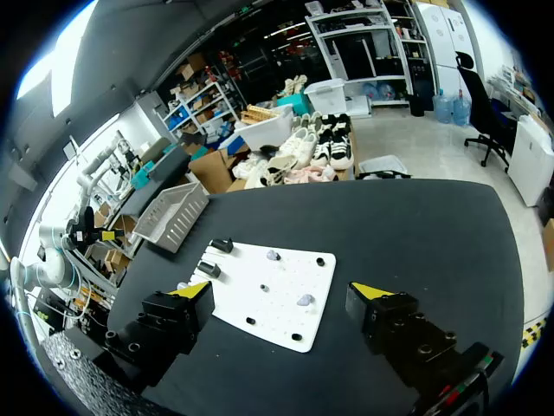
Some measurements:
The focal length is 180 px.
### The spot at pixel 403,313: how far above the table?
around 178mm

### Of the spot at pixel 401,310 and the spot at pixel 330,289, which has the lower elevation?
the spot at pixel 330,289

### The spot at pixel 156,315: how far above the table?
around 218mm

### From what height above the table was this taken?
around 263mm

